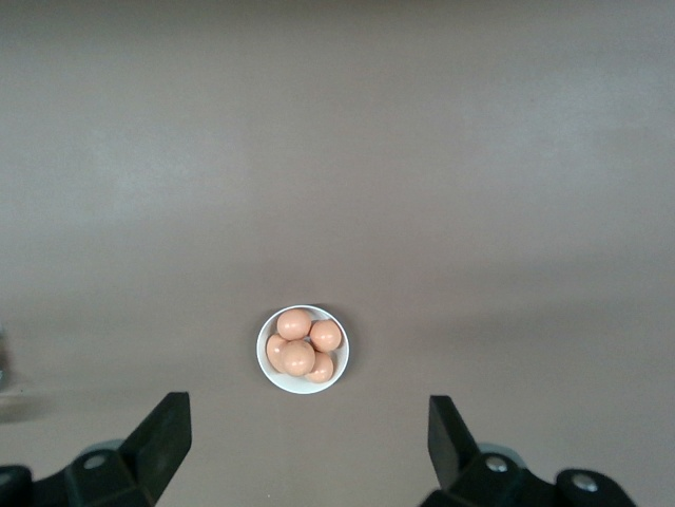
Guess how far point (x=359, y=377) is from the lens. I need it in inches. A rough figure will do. It's roughly 23 inches from the lens.
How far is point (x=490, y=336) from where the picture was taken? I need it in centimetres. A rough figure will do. That's 57 centimetres.
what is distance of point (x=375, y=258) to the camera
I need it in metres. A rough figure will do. Looks like 0.55 metres.
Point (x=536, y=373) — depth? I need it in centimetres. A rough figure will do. Point (x=536, y=373) sits about 57 centimetres away.
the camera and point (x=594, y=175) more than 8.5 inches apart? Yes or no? yes
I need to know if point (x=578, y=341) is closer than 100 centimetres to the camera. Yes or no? yes
